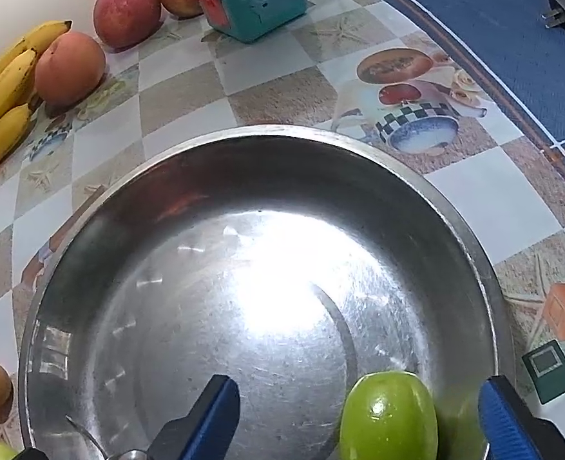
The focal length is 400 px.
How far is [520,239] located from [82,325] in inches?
9.34

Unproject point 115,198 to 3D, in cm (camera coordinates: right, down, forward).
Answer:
(-9.3, -1.9, 20.6)

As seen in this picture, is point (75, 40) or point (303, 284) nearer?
point (303, 284)

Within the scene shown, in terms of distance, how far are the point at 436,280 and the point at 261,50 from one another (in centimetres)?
22.9

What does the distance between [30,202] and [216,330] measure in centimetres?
21.3

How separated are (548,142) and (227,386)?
0.22 metres

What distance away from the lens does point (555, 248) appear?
16.1 centimetres

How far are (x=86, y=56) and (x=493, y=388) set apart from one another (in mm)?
382

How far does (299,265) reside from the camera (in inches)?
7.56

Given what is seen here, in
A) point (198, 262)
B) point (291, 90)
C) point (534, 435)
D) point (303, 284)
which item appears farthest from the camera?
point (291, 90)

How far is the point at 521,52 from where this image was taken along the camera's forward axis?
9.31 inches

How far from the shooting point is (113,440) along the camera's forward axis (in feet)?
0.56

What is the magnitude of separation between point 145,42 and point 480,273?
1.241ft

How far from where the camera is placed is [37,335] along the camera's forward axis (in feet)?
0.59

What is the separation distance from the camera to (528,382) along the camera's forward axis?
0.445 ft

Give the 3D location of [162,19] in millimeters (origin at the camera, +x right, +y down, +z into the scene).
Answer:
(-140, -230, 378)

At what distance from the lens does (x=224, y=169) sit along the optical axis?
20.9 centimetres

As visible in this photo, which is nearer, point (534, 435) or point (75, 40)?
point (534, 435)

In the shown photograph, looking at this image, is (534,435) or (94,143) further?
(94,143)

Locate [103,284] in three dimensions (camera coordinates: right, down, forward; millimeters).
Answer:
(-103, 27, 208)

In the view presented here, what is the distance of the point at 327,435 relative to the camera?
0.493 ft

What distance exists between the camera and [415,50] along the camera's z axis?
0.25 metres

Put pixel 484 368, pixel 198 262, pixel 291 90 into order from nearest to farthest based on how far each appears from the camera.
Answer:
1. pixel 484 368
2. pixel 198 262
3. pixel 291 90
